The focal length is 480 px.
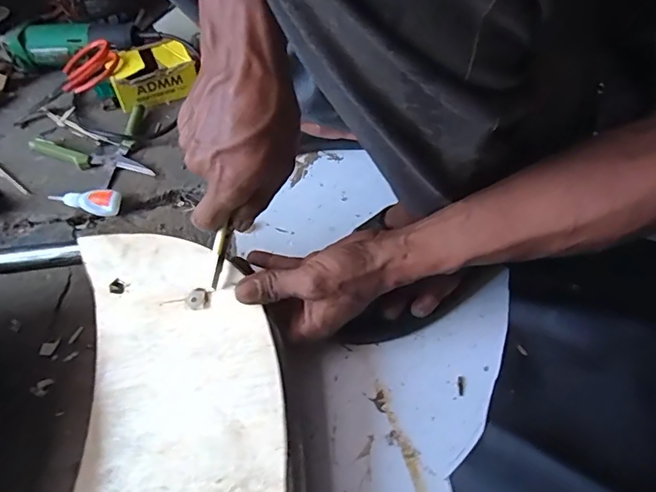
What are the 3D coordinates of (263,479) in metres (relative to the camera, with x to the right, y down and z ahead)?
(-0.042, 0.154, 0.324)

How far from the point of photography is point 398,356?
41.6cm

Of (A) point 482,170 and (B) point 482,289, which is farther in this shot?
(B) point 482,289

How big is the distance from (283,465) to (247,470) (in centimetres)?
2.5

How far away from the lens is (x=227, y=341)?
0.38 m

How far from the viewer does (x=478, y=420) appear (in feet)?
1.22

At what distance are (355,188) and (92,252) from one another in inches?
11.08

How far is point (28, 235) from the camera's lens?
55.9 cm

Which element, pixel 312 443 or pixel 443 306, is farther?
pixel 443 306

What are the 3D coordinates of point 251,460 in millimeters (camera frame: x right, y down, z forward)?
(-51, 145, 333)

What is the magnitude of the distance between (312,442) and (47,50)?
71.8 centimetres

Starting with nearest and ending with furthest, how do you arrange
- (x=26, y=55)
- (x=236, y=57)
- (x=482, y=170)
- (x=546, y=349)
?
1. (x=236, y=57)
2. (x=482, y=170)
3. (x=546, y=349)
4. (x=26, y=55)

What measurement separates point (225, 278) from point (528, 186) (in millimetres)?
243

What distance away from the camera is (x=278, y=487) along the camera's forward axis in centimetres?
31.9

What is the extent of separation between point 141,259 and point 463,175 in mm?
267

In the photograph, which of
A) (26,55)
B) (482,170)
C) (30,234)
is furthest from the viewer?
(26,55)

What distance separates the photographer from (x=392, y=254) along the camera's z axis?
370 mm

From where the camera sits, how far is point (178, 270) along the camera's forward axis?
39.7 centimetres

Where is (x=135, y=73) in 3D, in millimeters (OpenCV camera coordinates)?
(-268, -242, 678)

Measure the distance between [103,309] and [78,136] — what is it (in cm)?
36.2

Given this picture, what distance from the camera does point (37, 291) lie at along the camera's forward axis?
0.50 meters

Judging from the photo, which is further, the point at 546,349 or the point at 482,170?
the point at 546,349

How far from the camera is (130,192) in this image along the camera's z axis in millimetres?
591
